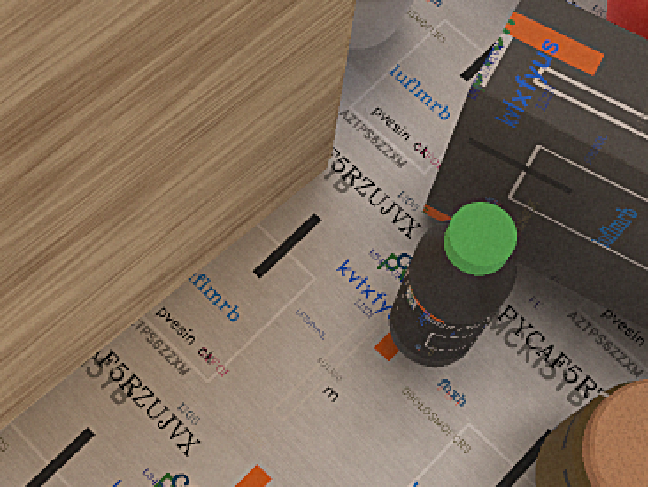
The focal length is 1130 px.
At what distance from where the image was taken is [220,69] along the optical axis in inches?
17.89

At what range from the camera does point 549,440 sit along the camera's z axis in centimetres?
60.4

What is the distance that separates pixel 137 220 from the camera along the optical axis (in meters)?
0.516

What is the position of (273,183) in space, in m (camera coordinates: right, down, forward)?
(-0.028, -0.033, 0.621)

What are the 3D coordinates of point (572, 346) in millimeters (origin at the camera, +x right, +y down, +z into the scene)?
(139, 57, 646)

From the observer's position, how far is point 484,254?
0.502 meters

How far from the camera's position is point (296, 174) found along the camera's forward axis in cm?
63.9

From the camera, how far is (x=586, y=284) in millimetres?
639

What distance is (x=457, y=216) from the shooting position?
0.507 meters

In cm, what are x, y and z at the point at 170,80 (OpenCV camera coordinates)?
(-5.8, -6.2, 42.9)

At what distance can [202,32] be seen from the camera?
0.417m

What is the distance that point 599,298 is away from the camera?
2.123 feet
